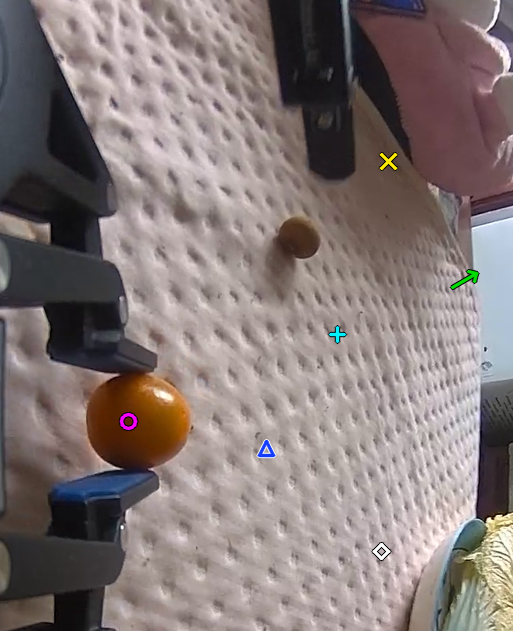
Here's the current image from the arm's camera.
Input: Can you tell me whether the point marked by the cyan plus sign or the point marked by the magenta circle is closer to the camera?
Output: point marked by the magenta circle
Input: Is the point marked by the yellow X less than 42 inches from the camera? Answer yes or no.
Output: yes
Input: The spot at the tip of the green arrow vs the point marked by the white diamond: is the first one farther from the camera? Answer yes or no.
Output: yes
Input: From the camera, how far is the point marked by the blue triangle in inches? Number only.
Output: 9.7
